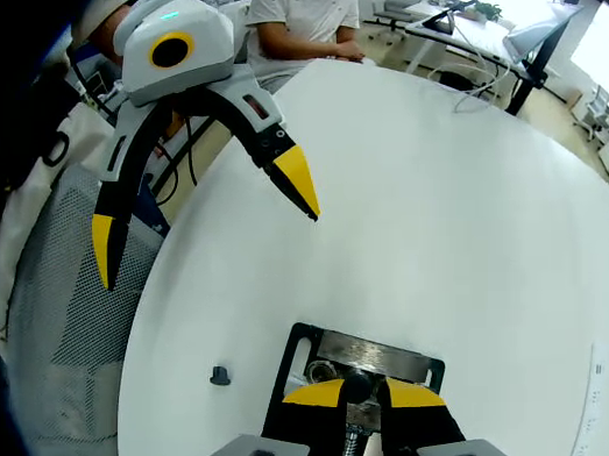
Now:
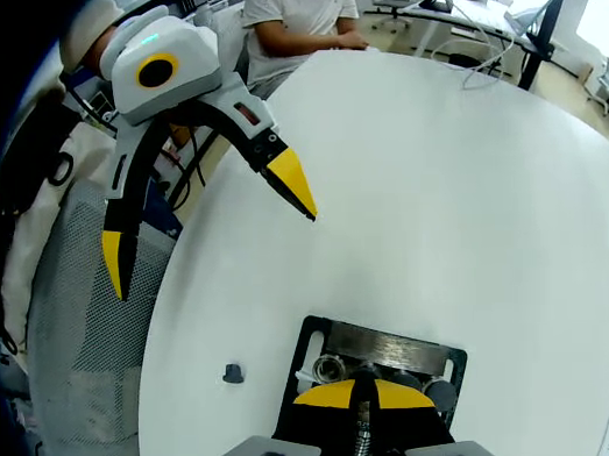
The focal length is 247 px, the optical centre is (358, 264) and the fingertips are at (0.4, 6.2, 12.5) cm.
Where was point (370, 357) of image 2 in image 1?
[358, 364]
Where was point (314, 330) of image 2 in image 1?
[302, 337]
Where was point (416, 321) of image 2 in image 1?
[401, 331]
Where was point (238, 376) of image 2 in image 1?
[225, 378]
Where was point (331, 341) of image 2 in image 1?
[322, 348]
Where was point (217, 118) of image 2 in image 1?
[224, 108]
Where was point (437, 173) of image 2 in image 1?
[426, 191]
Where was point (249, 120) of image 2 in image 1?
[258, 113]
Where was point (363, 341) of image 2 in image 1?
[352, 349]
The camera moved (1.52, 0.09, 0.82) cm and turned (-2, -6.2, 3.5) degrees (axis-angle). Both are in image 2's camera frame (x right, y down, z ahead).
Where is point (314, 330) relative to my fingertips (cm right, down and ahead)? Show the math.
In image 1: (302, 337)
Lens distortion: small
Corrected for the turn = (302, 337) rotated by (2, 6.2, -3.5) degrees = (334, 329)
Disparity in x = 334 - 314 = 20 px
Pixels from centre = 334 - 358 = -24 px
Depth = (focal length * move right - pixels from centre * move ahead) / disparity = (247 * 1.52 - (-24) * 0.82) / 20 = (375.44 - (-19.68)) / 20 = 395.12 / 20 = 19.8 cm
Right of the camera ~ -3.6 cm
Down from the camera ~ 5.5 cm
From the fingertips = (right, down, depth) - fingertips = (-3.6, 5.5, 19.8) - (0.4, 6.2, 12.5) = (-4.0, -0.7, 7.3) cm
If I closed now, would that point be between the fingertips? no
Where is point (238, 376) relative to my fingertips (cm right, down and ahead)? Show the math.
In image 1: (225, 378)
Lens distortion: too large to triangulate
Depth by eye ~ 17.8 cm
Right of the camera ~ -10.2 cm
Down from the camera ~ 9.5 cm
From the fingertips = (right, down, depth) - fingertips = (-10.2, 9.5, 17.8) - (0.4, 6.2, 12.5) = (-10.6, 3.3, 5.3) cm
If I closed now, would that point be between the fingertips? no
